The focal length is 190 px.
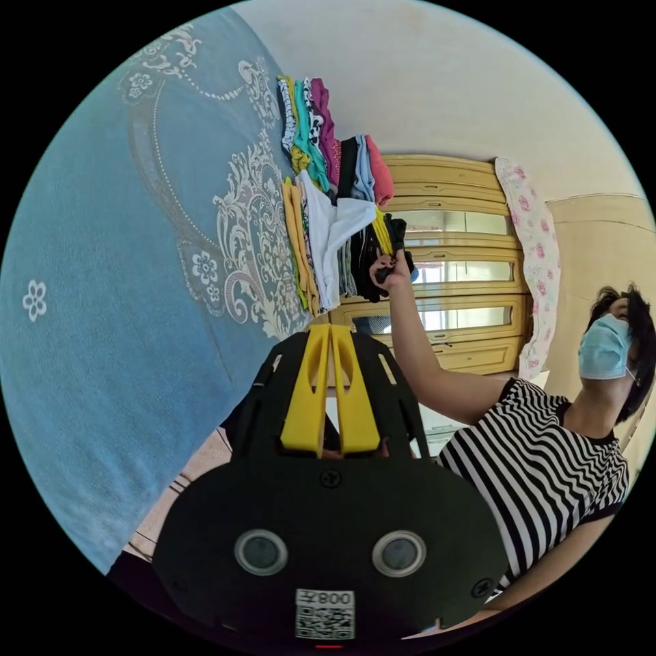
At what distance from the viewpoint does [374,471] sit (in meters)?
0.048

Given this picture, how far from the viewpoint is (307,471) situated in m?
0.049

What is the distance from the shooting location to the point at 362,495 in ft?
0.141

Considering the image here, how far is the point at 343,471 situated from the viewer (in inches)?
1.92
